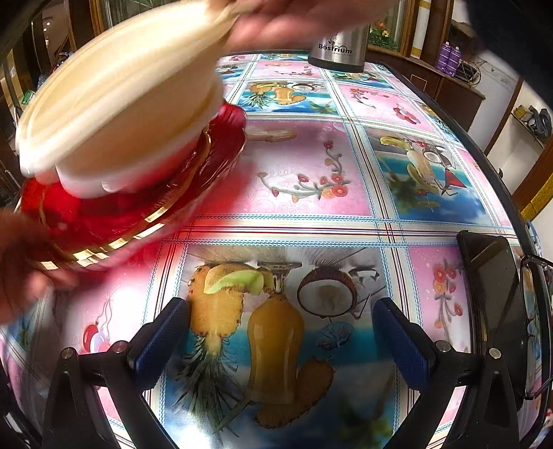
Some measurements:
**Question:** Could you tell me how far apart pixel (268,152) and pixel (373,214) really are? Answer in a sentence.
**Answer:** My estimate is 4.0 inches.

**Question:** Could you tell me how far apart pixel (336,390) and pixel (459,167) really are? Answer in a sentence.
**Answer:** My estimate is 10.3 inches.

**Question:** Could you tell me how far apart pixel (359,334) and pixel (254,268) really are? Answer in a sentence.
**Answer:** My estimate is 2.7 inches.

**Question:** i need the depth for pixel (459,167)
Answer in a sentence.
**Answer:** I'd say 7.3 inches.

**Question:** whats closer to the camera pixel (359,334) or pixel (254,268)
Tell me briefly.
**Answer:** pixel (359,334)

**Question:** What is the depth value of pixel (373,214)? Answer in a sentence.
**Answer:** That's 5.7 inches.

**Question:** Is pixel (268,152) in excess of 10 inches from the lens?
**Answer:** no

**Question:** Camera-to-pixel (165,398) range? Tell me briefly.
**Answer:** 3.1 inches, roughly.

